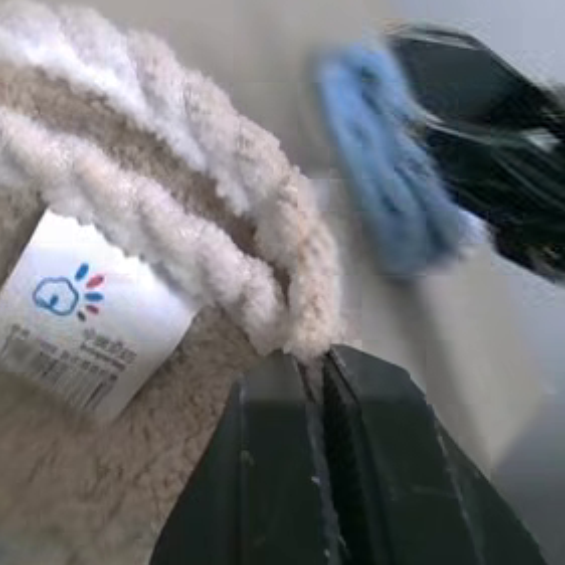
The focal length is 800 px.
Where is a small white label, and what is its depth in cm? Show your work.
Pixel: (83, 314)
Edges: (11, 275), (161, 364)
Size in the image = sqrt((161 - 11)^2 + (364 - 275)^2) = 174 px
Actual size ≈ 2.6 cm
Depth = focal length * actual size / size in the image = 800 * 2.6 / 174 = 12.0 cm
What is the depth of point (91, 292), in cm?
11.6
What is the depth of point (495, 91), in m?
0.286
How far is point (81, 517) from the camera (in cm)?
13.4
